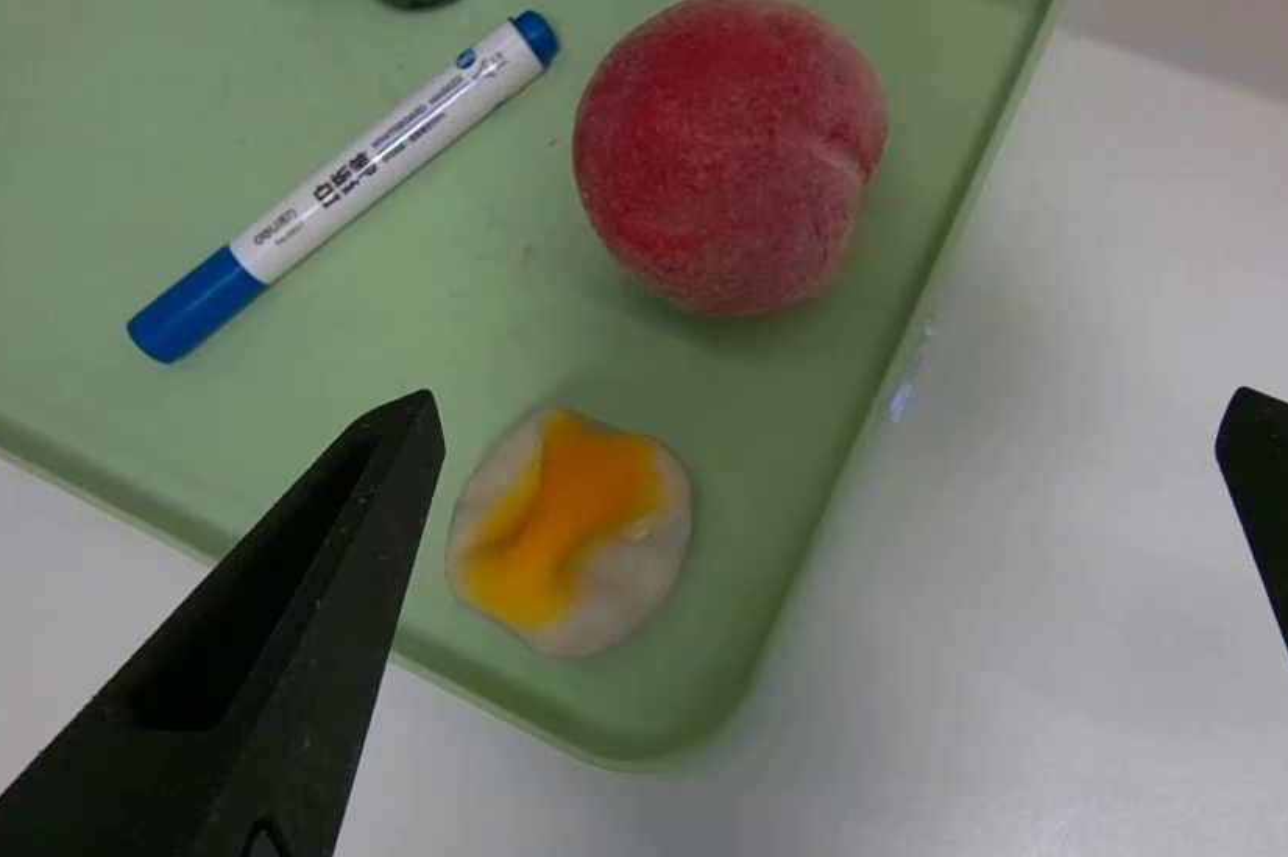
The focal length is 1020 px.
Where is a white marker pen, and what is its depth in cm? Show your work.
Location: (506, 59)
Edge pixels: (140, 347), (548, 26)
Size in the image = √((548 - 140)² + (347 - 26)²) = 519 px
Actual size ≈ 14.5 cm
Distance from the camera = focal length · actual size / size in the image = 1020 · 14.5 / 519 = 28.5 cm
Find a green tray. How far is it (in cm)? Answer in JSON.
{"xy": [49, 80], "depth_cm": 31.1}
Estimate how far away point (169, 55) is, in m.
0.306
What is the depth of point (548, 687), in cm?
27.0
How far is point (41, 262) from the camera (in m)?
0.305
